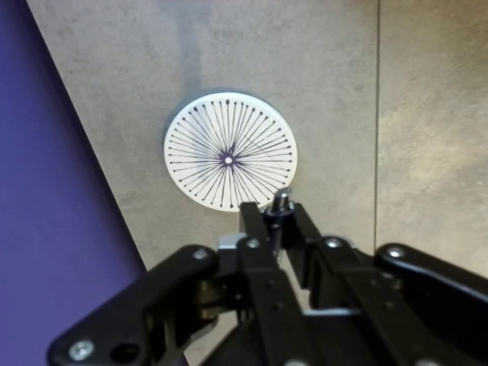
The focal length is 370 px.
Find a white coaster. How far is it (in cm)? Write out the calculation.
Location: (230, 146)
Edges: (166, 165), (293, 137)
Apparent span = √((293 − 166)² + (165 − 137)²) = 130 px
Physical span ≈ 10.2 cm
Depth = focal length × physical span ÷ apparent span = 370 × 10.2 ÷ 130 = 29.0 cm
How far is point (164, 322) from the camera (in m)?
0.099
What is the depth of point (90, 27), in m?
0.257
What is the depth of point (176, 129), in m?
0.283
